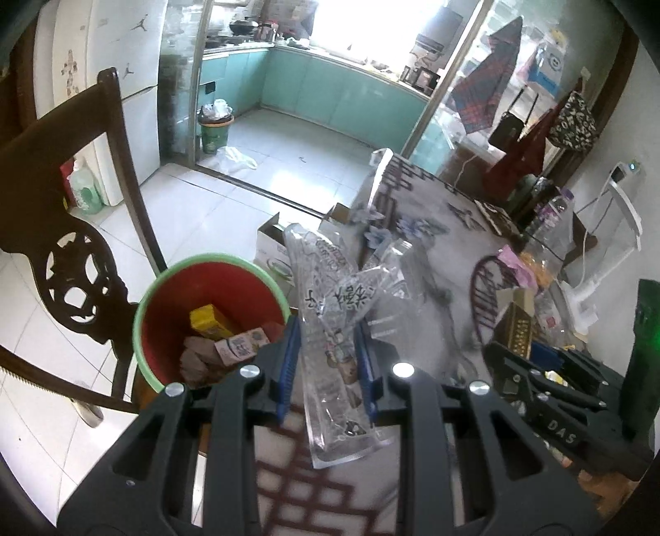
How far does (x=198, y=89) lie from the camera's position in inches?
42.75

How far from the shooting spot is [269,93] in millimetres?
2274

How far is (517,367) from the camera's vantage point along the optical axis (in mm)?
122

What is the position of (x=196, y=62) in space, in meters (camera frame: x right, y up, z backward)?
(-0.732, 1.085, -0.937)

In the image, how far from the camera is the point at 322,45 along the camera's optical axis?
206.9 centimetres

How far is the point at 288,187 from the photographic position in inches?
64.65

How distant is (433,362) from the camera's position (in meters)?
0.302

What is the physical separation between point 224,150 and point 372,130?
1.521 meters

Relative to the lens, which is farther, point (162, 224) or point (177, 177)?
point (177, 177)

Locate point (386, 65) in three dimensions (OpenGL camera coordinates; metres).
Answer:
(0.607, 2.037, -2.054)

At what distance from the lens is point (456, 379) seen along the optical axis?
0.963ft

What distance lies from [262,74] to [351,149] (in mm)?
1243

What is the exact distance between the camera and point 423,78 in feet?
6.629

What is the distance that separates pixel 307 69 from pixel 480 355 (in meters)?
2.669

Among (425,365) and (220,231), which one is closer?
(425,365)

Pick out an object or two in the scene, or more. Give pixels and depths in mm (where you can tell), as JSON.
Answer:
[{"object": "yellow box", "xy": [210, 322], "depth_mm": 426}, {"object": "crumpled clear plastic wrapper", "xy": [338, 313]}, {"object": "dark wooden chair", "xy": [69, 230]}]

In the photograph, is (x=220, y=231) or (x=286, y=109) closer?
(x=220, y=231)

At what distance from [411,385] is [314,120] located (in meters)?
2.807
